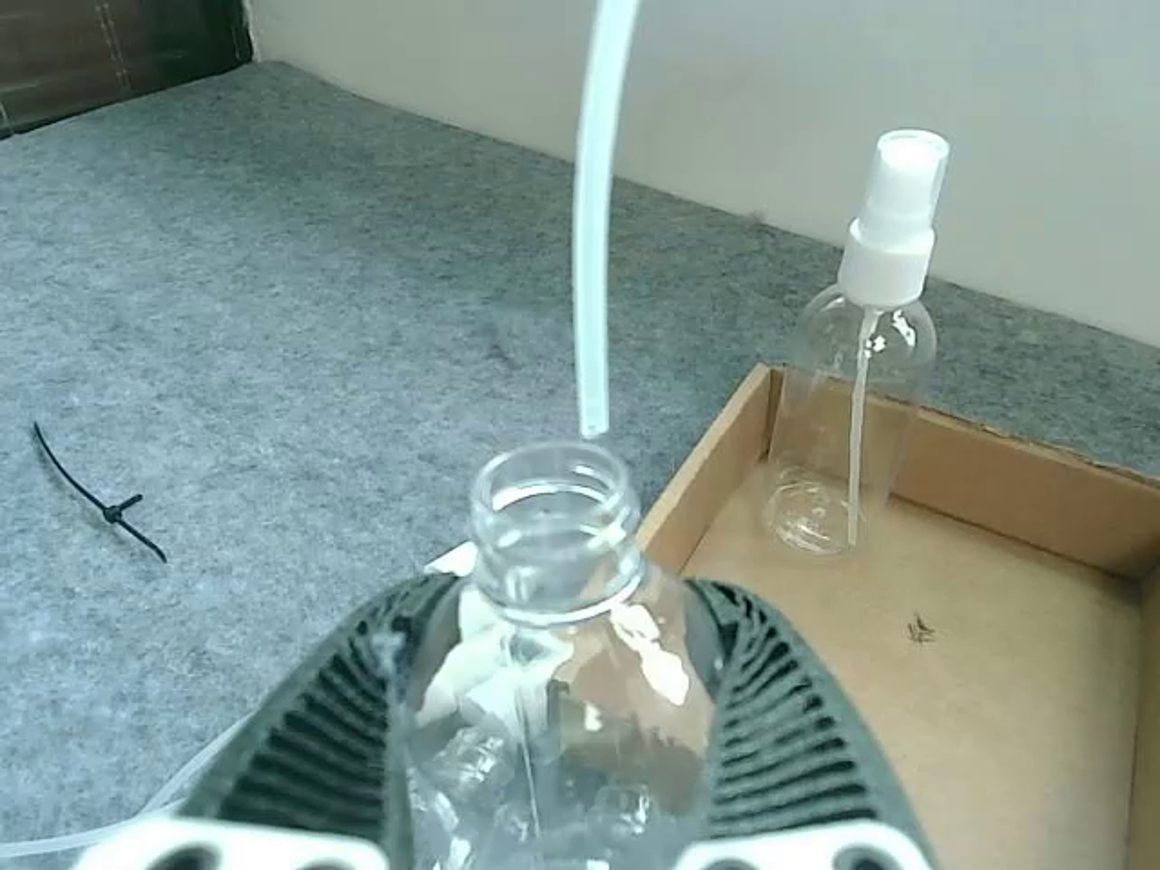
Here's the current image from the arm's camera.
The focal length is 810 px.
In a horizontally flipped, selfie-style version of this photo, is the cardboard box at (x=1012, y=716) on the right or left? Answer: left
Which way should the wrist camera pan, left or right, to bring the bottle at (x=860, y=367) to the middle of the image? Answer: right
